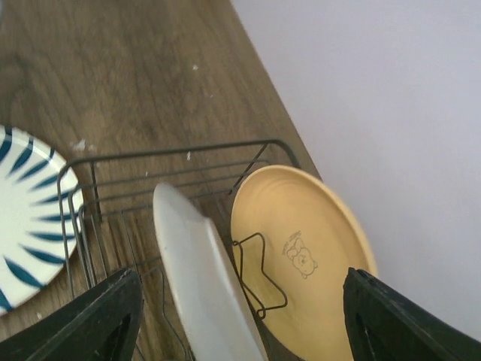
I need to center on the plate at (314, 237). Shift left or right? Right.
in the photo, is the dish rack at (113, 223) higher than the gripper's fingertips Yes.
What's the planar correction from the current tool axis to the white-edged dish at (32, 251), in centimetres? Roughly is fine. 21 centimeters to the left; 11 centimeters down.
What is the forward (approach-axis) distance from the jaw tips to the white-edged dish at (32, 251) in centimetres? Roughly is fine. ~15 centimeters.
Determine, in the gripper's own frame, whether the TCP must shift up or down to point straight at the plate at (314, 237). Down.
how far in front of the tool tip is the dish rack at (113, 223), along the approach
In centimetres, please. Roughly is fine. ~21 centimeters.
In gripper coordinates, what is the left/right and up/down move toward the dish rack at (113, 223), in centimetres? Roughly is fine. 15 centimeters to the left; 12 centimeters down.
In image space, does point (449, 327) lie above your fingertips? No.
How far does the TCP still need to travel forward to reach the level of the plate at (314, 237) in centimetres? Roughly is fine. ~17 centimeters.
